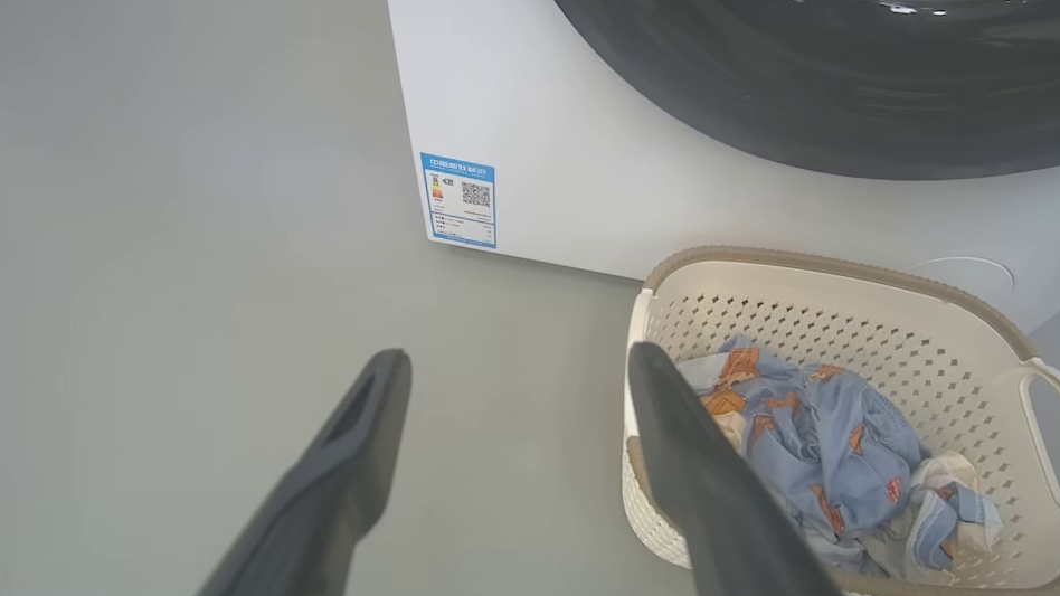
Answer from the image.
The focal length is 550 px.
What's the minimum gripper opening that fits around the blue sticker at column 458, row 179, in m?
0.063
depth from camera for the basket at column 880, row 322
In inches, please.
16.8
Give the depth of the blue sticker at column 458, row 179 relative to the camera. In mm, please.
472
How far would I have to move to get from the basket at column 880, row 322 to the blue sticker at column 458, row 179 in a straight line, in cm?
35.8
